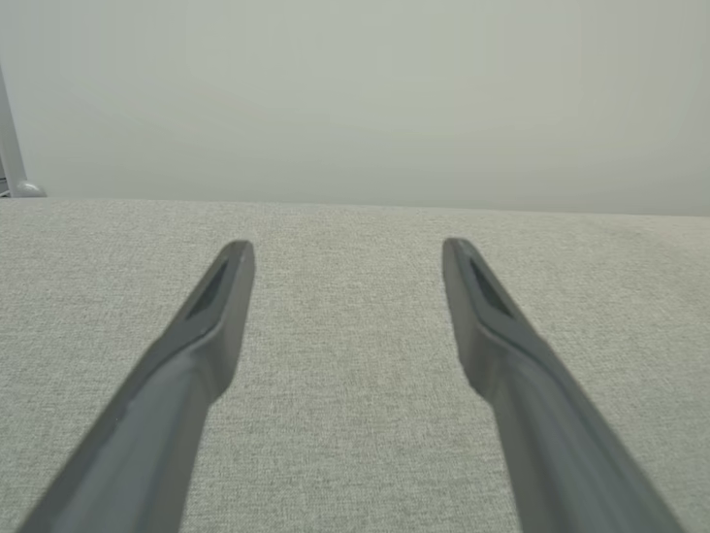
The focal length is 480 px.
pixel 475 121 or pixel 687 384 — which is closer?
pixel 687 384

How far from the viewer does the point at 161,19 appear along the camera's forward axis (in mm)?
453

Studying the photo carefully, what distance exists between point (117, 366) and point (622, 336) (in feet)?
0.971

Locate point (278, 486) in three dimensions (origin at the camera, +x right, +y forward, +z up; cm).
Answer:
(-3.2, 20.4, -9.1)

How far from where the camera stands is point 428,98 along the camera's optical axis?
1.788 feet

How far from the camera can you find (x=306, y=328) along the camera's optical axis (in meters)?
0.278

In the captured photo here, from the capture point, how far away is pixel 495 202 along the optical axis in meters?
0.646

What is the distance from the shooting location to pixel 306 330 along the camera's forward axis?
27.7 cm

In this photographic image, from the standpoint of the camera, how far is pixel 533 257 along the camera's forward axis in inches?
14.71

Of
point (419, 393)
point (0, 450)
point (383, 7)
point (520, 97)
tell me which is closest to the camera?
point (0, 450)

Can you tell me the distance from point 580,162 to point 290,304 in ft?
1.630

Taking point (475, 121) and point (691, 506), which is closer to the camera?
point (691, 506)

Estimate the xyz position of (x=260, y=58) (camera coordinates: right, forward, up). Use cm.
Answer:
(-10.1, 49.1, 22.4)

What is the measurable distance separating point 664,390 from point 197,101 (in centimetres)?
48.8

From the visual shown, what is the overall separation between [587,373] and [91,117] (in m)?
0.531

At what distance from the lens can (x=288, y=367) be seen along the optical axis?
254 millimetres

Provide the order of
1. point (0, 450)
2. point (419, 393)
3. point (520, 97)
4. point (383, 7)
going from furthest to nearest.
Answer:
point (520, 97) > point (383, 7) > point (419, 393) > point (0, 450)

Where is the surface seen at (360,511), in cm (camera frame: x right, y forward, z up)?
(0.2, 20.2, -9.9)

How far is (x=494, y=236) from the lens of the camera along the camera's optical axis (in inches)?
15.63

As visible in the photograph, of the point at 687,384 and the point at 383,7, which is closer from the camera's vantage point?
the point at 687,384

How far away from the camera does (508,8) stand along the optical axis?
0.498 meters

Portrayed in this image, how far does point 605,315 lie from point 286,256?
8.52 inches

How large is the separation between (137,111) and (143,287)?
0.995 ft
